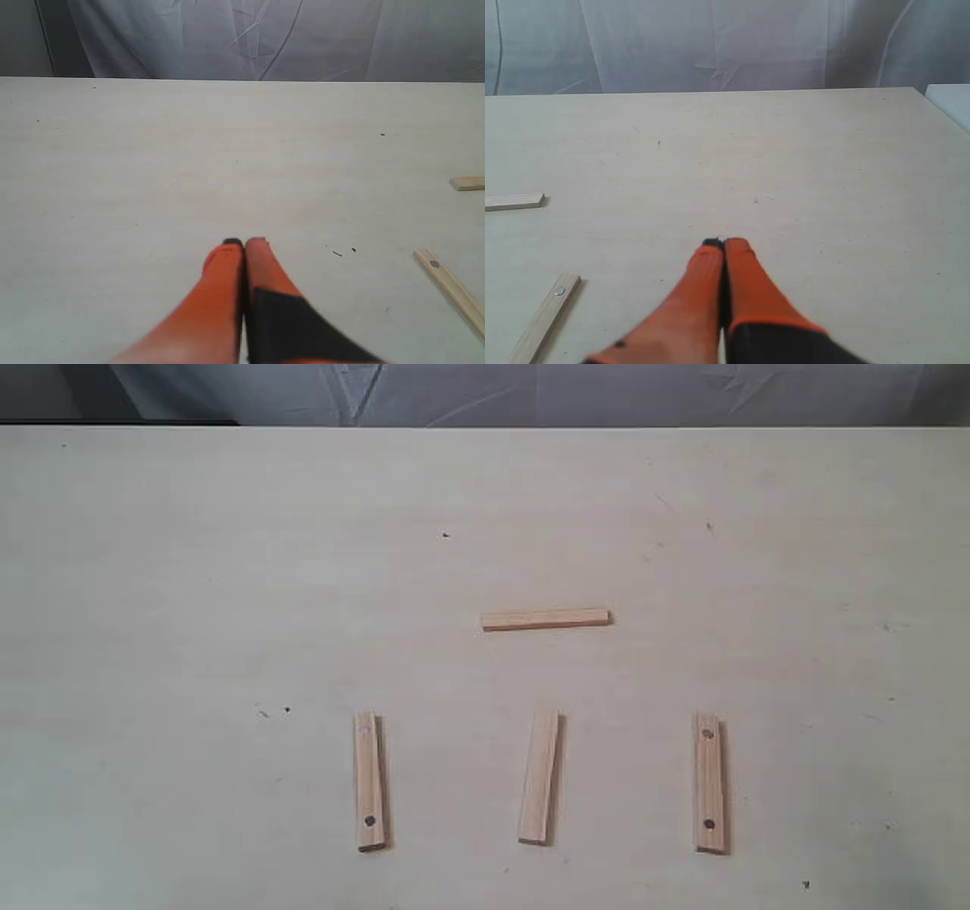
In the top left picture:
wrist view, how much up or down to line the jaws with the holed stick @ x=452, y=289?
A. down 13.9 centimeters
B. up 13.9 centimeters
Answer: A. down 13.9 centimeters
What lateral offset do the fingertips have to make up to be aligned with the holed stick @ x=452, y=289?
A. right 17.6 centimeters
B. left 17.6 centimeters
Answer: A. right 17.6 centimeters
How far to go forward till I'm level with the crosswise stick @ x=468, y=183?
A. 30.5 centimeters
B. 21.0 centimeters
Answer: A. 30.5 centimeters
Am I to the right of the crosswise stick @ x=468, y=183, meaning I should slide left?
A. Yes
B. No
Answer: B. No
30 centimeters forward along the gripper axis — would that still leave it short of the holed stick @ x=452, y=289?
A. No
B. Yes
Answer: A. No
